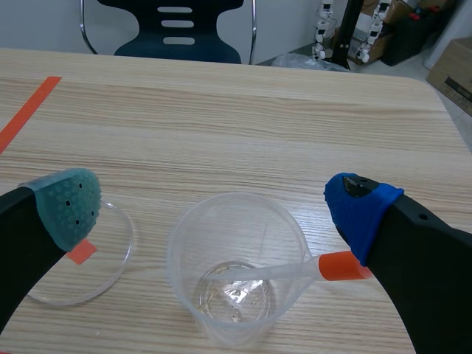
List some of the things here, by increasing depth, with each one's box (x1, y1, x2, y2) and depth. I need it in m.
1. clear petri dish: [29, 200, 133, 306], 0.228 m
2. orange tape strip: [66, 239, 97, 265], 0.244 m
3. orange tape strip: [0, 77, 61, 154], 0.327 m
4. dark blue chair: [80, 0, 257, 64], 0.964 m
5. clear plastic bag: [271, 53, 350, 72], 1.471 m
6. cardboard box: [426, 37, 472, 116], 1.485 m
7. cardboard box: [332, 28, 393, 65], 1.624 m

